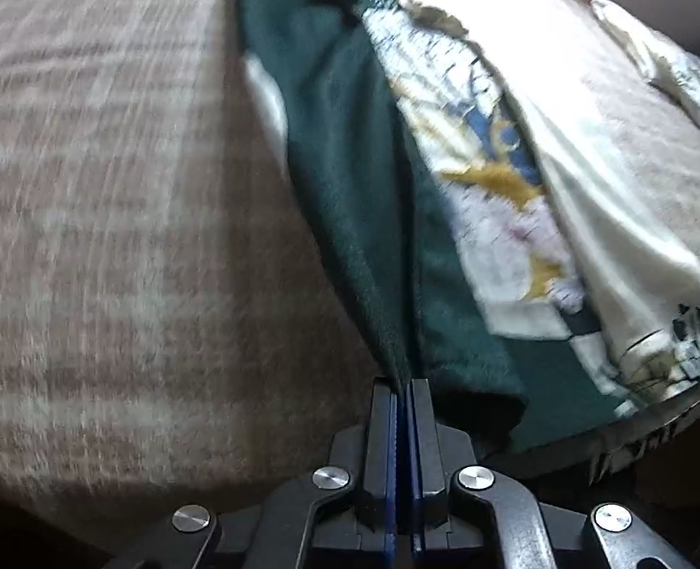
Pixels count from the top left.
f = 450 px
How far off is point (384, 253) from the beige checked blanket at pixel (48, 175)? It's about 15.6 centimeters.
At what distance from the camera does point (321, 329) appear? Maybe 16.3 centimeters.
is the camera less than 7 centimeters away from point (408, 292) no
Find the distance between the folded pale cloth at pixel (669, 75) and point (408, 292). Straight line: 50.0 centimeters.
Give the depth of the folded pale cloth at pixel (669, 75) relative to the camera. The depth is 38.6 centimeters.
